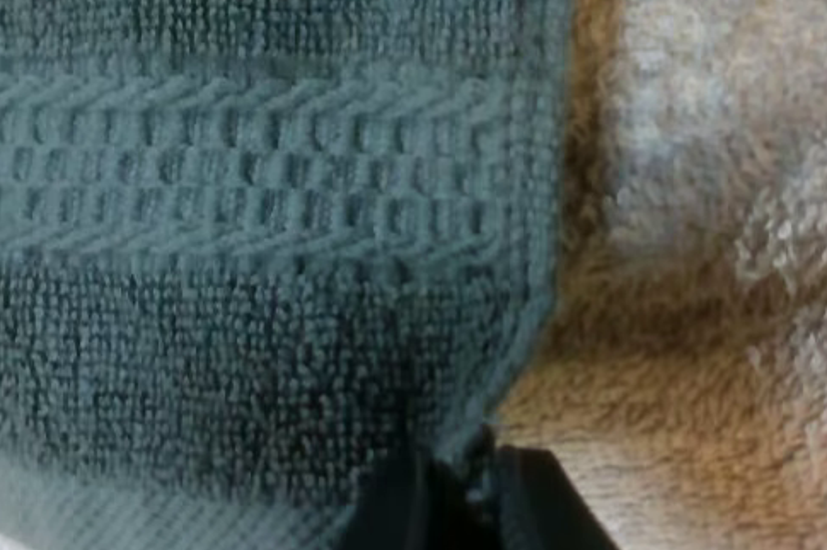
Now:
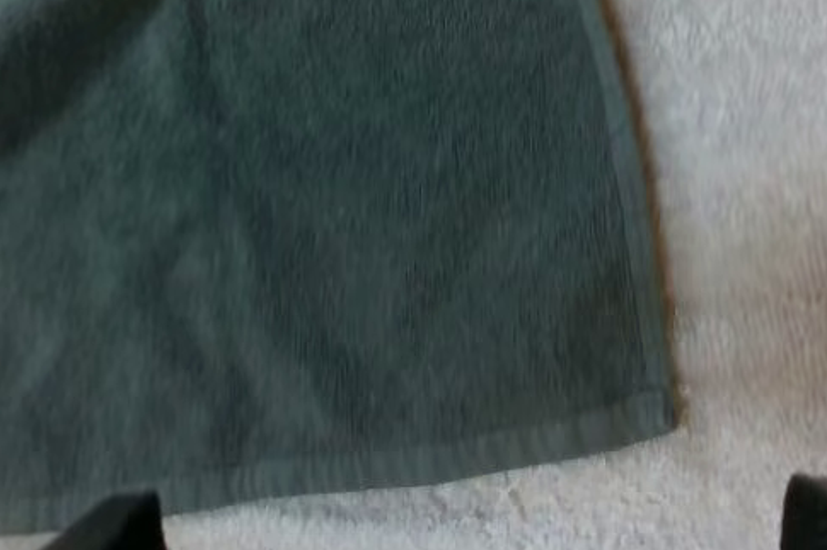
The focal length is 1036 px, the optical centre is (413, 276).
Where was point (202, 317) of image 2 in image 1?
out of view
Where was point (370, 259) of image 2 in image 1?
out of view
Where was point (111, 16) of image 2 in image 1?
out of view
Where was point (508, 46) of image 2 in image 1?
out of view
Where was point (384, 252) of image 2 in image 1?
out of view
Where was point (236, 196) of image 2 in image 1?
out of view
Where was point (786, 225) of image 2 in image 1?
out of view
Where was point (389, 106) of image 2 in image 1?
out of view
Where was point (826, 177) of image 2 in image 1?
out of view
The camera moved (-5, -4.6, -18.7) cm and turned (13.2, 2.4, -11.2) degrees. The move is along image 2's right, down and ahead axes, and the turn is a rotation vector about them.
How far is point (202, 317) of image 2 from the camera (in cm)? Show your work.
Same point in image 1: out of view, so can't triangulate
Estimated depth ≈ 39.5 cm
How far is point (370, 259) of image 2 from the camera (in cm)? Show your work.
Same point in image 1: out of view, so can't triangulate
Estimated depth ≈ 36.5 cm
